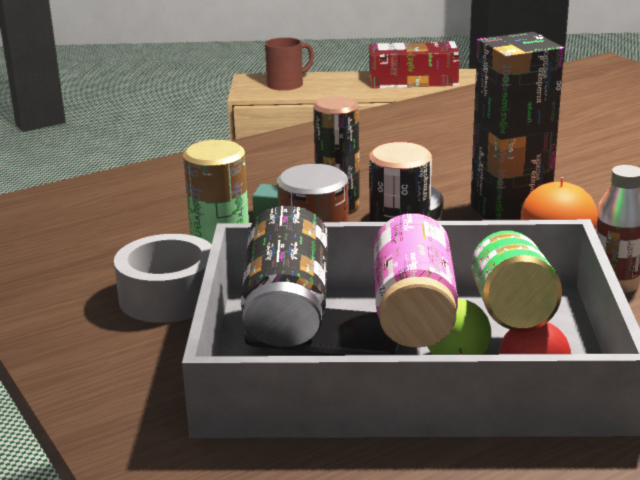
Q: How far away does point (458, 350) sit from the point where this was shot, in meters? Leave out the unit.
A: 0.972
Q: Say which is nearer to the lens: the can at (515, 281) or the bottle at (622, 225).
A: can
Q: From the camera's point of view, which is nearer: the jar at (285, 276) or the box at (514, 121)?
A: jar
